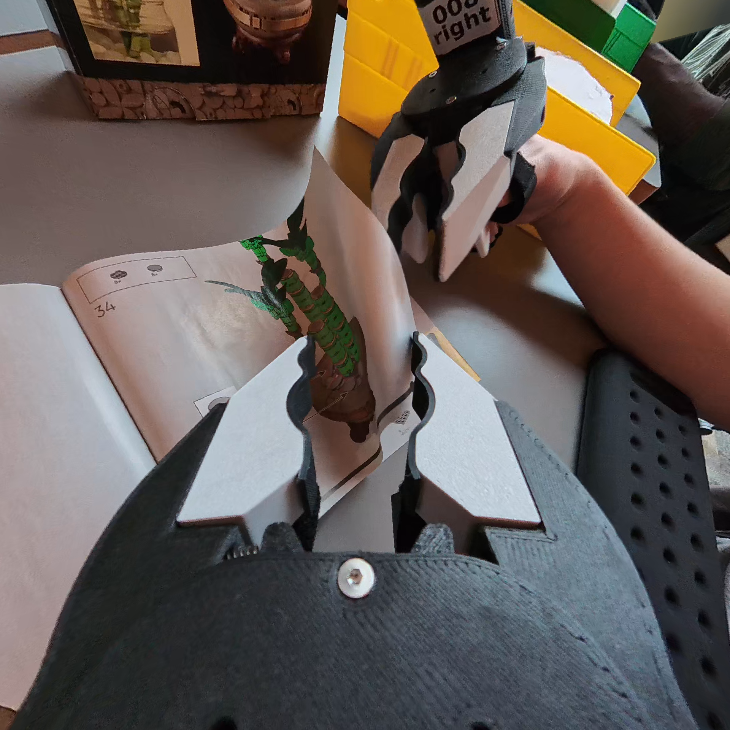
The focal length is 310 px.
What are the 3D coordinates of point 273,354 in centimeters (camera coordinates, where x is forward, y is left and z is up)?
(18.3, 5.5, 0.6)

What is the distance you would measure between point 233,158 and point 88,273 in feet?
0.48

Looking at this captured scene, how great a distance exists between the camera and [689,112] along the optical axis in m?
0.54

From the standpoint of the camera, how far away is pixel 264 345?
184 mm

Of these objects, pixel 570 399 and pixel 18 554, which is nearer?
pixel 18 554

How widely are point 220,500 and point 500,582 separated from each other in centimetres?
5.6

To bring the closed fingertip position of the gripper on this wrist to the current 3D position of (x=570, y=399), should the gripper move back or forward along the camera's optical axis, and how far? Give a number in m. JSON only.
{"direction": "forward", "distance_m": 0.090}

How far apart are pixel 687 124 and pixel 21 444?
95.3cm

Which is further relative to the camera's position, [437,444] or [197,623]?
[437,444]

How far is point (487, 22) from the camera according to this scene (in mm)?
175

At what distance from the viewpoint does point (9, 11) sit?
0.787 feet

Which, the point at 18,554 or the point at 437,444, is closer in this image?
the point at 437,444

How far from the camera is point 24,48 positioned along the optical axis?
0.23 m

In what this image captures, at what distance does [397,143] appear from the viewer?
0.626 feet

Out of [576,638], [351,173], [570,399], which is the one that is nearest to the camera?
[576,638]

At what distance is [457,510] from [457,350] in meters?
0.18

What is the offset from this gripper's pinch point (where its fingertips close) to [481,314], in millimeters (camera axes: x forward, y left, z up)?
(102, -98, 28)

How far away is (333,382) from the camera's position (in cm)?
18.0

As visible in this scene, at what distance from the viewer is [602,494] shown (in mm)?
192

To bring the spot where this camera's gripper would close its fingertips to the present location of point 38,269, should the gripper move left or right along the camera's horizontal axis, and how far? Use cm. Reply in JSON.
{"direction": "left", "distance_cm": 17.4}

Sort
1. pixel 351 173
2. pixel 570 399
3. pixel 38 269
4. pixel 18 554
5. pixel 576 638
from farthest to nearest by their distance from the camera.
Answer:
pixel 351 173, pixel 570 399, pixel 38 269, pixel 18 554, pixel 576 638

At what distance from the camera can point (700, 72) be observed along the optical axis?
2.068ft

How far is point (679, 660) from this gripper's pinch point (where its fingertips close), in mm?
229

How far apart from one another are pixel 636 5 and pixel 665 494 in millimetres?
879

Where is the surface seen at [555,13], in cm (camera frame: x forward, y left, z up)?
(40.7, -25.3, 46.7)

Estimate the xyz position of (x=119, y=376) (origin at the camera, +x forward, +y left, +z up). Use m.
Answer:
(0.152, 0.122, -0.006)
